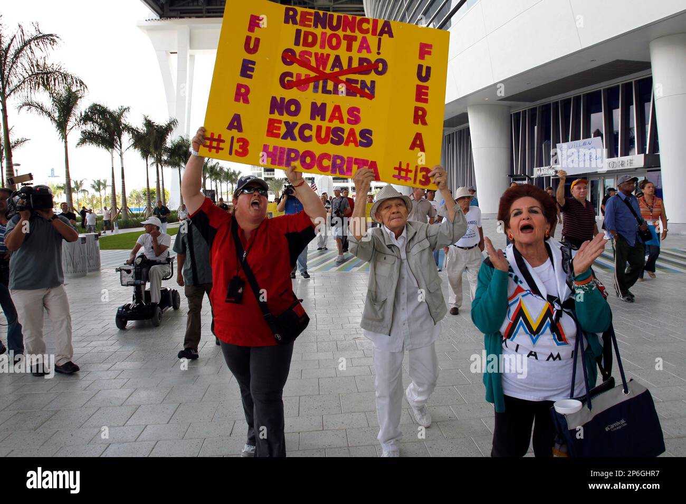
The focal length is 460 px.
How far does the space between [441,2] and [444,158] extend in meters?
22.8

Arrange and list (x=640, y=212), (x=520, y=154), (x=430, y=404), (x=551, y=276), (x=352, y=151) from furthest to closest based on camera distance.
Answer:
(x=520, y=154) → (x=640, y=212) → (x=430, y=404) → (x=352, y=151) → (x=551, y=276)

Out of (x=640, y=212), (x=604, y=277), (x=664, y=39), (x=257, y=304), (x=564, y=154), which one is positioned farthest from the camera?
(x=564, y=154)

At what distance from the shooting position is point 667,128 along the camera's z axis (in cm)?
1716

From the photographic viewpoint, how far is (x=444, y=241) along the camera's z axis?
3.39 meters

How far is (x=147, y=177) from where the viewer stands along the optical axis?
4353cm

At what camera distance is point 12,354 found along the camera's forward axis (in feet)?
17.5

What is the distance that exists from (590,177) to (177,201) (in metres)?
57.5

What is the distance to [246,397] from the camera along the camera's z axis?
315 centimetres

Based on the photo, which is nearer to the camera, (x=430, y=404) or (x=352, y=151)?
(x=352, y=151)

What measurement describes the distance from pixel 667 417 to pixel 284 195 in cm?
484

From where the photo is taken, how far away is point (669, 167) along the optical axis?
17.4 m

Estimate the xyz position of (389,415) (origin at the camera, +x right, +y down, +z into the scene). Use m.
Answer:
(0.32, 1.12, 3.13)

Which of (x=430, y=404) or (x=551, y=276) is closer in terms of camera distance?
(x=551, y=276)

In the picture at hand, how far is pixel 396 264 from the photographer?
3.28m

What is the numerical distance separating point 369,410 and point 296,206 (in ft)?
24.5

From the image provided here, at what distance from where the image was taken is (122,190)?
3900 centimetres

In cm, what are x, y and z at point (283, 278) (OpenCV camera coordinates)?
(-38, 17, 291)

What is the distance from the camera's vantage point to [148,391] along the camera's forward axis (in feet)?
14.7

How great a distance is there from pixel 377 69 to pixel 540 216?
69.9 inches

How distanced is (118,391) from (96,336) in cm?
244

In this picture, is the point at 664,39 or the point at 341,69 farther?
the point at 664,39

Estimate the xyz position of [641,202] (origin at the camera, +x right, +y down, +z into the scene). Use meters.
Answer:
(5.99, -1.00, 9.19)
